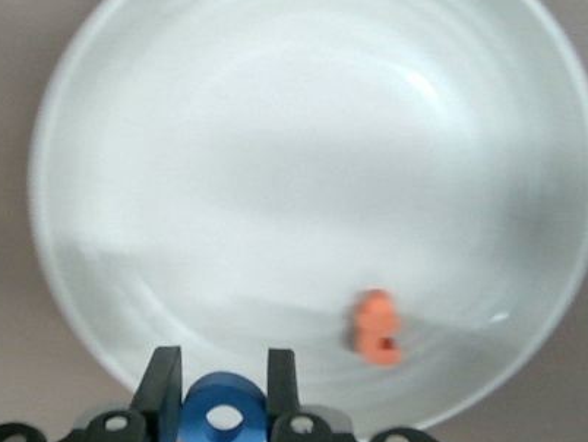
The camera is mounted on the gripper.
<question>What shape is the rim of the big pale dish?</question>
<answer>The rim is round.</answer>
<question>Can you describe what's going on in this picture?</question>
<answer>A large, whitish round dish sits on a plain brownish-grey surface, seen from above. The black and blue parts of a gripper poke in at the bottom edge. The view is slightly blurry.</answer>
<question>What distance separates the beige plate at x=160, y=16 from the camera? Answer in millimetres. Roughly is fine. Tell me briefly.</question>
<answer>Depth: 185 mm.</answer>
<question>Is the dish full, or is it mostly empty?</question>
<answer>It's mostly empty, with just a small orange object inside.</answer>
